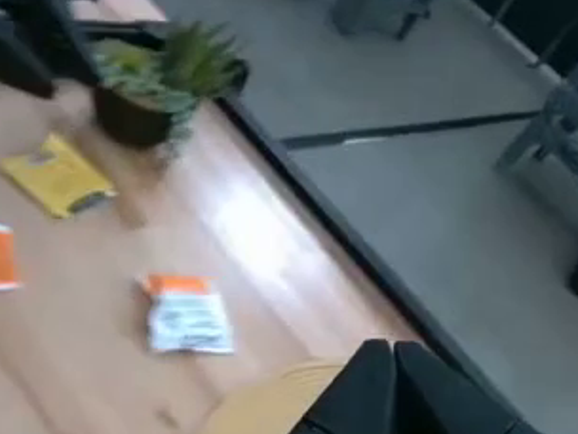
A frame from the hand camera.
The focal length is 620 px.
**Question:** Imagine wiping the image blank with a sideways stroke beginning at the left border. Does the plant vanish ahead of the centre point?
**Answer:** yes

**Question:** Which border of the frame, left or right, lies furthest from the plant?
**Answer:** right

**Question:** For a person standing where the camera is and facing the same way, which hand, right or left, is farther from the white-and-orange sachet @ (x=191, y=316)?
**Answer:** right

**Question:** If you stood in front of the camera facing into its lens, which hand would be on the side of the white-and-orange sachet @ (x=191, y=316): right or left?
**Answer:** right

